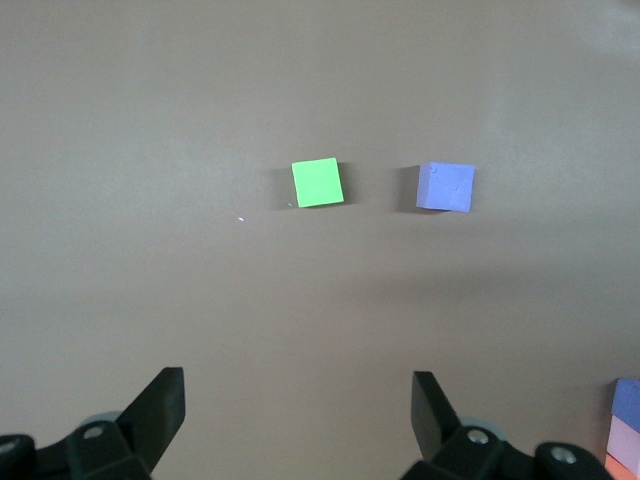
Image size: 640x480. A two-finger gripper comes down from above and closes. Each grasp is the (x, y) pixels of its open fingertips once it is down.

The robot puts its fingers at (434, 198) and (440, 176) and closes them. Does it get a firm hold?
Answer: No

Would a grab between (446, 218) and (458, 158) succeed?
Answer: Yes

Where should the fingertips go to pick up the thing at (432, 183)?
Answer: [[426, 214], [456, 160]]

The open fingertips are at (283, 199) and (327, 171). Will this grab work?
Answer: No

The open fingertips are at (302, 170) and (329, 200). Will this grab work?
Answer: No

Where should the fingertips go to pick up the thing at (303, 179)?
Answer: [[289, 187], [345, 179]]

